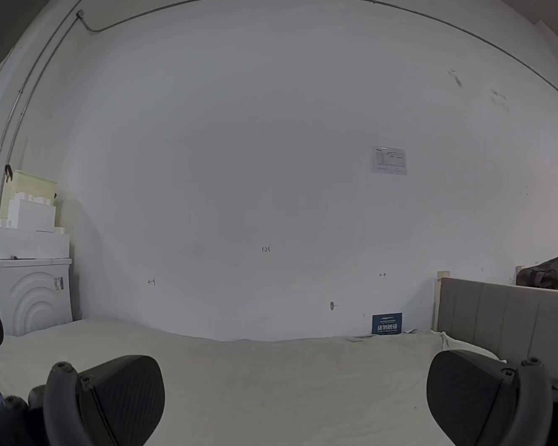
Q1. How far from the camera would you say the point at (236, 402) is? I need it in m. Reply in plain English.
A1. The point at (236, 402) sits 0.54 metres from the camera.

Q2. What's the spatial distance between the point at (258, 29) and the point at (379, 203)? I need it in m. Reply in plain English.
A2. The segment joining the point at (258, 29) and the point at (379, 203) has a length of 1.49 metres.

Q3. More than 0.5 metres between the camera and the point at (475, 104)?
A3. yes

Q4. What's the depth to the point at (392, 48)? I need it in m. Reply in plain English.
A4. The point at (392, 48) has a depth from the camera of 1.33 metres.

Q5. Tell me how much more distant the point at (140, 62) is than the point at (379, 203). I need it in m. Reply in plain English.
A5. The point at (140, 62) is more remote from the camera than the point at (379, 203) by 0.20 metres.

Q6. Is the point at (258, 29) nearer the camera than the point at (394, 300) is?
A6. no

